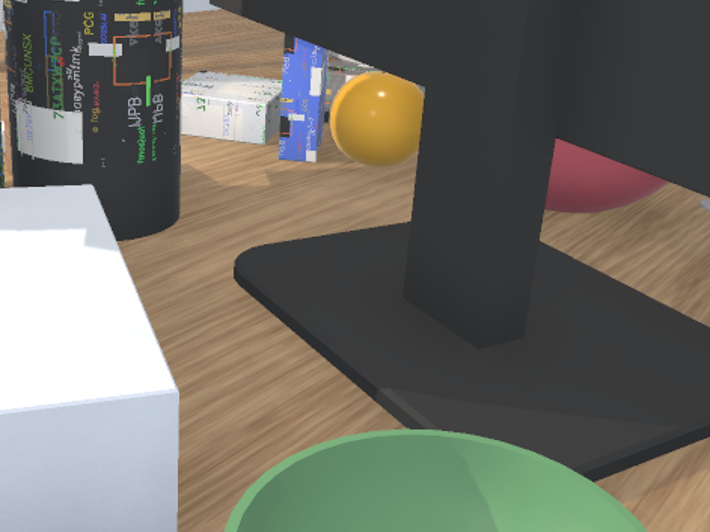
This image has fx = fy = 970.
Operator: From where this photo was taken, how far away is the box located at 302,100?
(a) 1.096 meters
(b) 0.640 meters
(c) 0.374 meters
Robot: (b) 0.640 meters
Operator: Which one is closer to the lens, the spot at 553,38 or the spot at 145,223, in this image?
(a) the spot at 145,223
(b) the spot at 553,38
Robot: (b) the spot at 553,38
Operator: What's the distance to the monitor located at 528,56 from the camera position?
(a) 0.356 meters
(b) 0.718 meters
(c) 1.445 meters
Robot: (a) 0.356 meters
Operator: How far off is the spot at 677,85 from whoever took this picture?
(a) 0.883 meters
(b) 0.330 meters
(c) 0.540 meters
(d) 1.445 meters
Robot: (b) 0.330 meters
Operator: Camera distance of the spot at 228,91?
(a) 0.499 meters
(b) 0.702 meters
(c) 0.987 meters
Robot: (b) 0.702 meters
Operator: Is the spot at 151,45 further back in the scene than the spot at 701,142?
(a) No
(b) Yes
Robot: (b) Yes
Operator: distance the spot at 553,38 and the monitor located at 528,56
Robot: 0.013 meters.
